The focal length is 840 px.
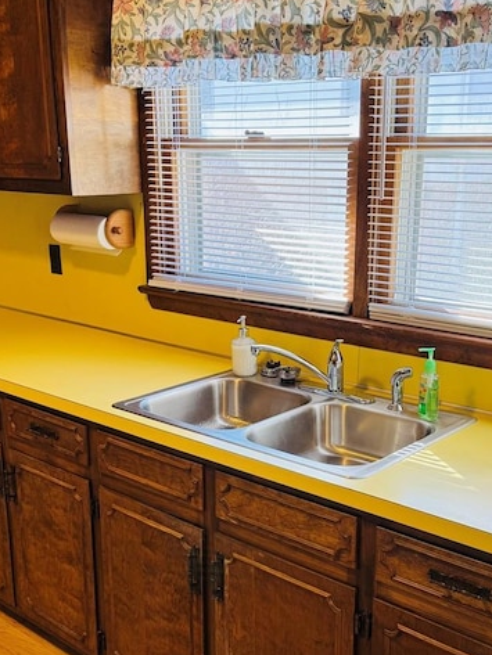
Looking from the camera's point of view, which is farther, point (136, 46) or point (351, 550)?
point (136, 46)

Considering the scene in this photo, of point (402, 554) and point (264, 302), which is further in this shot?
point (264, 302)

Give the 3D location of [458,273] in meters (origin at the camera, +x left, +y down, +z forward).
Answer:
(-0.56, -0.14, 2.22)

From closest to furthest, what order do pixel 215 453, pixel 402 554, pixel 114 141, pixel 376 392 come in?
pixel 402 554 → pixel 215 453 → pixel 376 392 → pixel 114 141

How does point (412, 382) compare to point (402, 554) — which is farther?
point (412, 382)

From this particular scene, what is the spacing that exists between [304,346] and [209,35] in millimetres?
946

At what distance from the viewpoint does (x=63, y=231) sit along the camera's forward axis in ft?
10.1

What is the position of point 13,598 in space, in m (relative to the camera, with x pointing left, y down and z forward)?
(0.80, 0.93, 2.80)

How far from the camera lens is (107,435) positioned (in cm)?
228

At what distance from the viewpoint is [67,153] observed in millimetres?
2705

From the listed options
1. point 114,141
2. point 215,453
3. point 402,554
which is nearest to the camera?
point 402,554

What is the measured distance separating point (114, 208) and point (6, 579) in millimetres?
1350

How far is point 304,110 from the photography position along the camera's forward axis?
247 cm

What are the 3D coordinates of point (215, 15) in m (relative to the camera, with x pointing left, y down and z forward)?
(0.09, -0.88, 2.46)

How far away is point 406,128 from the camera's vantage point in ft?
7.41

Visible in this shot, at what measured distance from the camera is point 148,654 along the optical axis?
2309mm

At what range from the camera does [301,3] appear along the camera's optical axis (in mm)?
2259

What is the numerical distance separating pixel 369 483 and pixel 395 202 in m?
0.89

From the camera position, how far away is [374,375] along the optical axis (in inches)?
94.4

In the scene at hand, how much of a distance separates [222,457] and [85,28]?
1.50 metres

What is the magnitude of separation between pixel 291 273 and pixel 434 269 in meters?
0.49

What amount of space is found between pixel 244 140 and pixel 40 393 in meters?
0.99

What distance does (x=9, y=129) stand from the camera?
2890 millimetres
